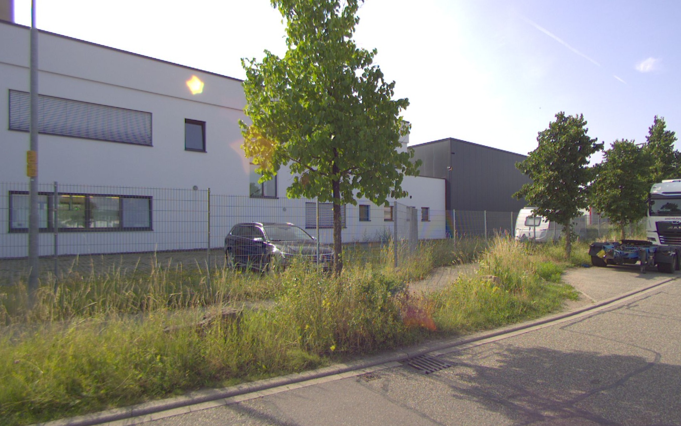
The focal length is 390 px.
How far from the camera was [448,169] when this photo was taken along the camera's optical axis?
33.4 meters

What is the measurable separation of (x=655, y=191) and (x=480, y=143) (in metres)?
18.3

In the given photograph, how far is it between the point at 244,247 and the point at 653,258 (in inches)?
550

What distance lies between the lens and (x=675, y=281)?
35.3ft

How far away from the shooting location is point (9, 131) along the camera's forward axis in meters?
15.7

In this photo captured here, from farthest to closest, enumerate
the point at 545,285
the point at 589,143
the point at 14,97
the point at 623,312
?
the point at 14,97, the point at 589,143, the point at 545,285, the point at 623,312

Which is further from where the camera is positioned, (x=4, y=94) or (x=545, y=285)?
(x=4, y=94)

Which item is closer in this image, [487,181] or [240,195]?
[240,195]

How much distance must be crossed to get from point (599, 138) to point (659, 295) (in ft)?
26.6

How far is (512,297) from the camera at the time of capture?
7.06m

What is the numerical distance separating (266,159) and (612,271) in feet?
41.5

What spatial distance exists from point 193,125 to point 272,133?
2083 cm

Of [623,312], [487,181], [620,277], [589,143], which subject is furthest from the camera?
[487,181]

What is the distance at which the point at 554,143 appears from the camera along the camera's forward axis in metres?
15.0

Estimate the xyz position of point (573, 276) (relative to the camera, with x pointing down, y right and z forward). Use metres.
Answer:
(1.81, 6.99, 11.54)

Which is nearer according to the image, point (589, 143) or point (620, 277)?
point (620, 277)

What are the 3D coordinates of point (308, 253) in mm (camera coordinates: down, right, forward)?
(910, -756, 9267)

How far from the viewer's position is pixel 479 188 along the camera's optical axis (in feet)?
119

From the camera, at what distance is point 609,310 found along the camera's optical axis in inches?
279

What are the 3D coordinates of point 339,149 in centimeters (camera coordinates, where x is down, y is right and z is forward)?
(-82, -1, 530)

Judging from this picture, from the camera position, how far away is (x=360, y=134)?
16.1 ft

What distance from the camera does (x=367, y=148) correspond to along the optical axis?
16.7ft

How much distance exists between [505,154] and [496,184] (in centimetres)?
356
